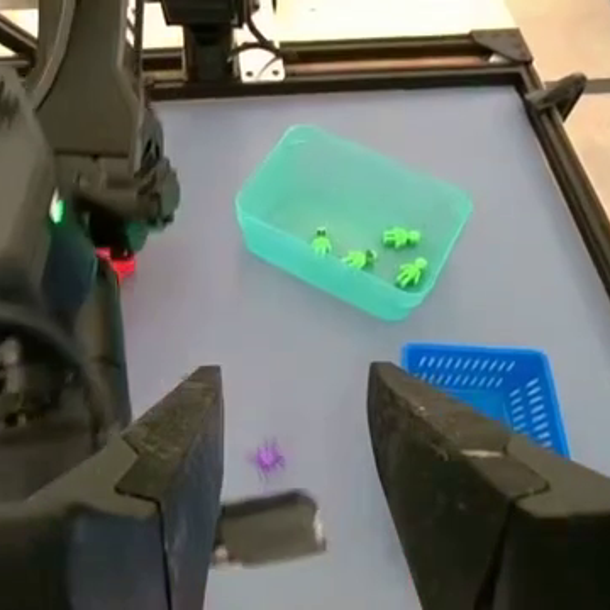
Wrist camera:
- Current distance from fingertips to the purple spider? A rough figure will do.
- approximately 35 cm
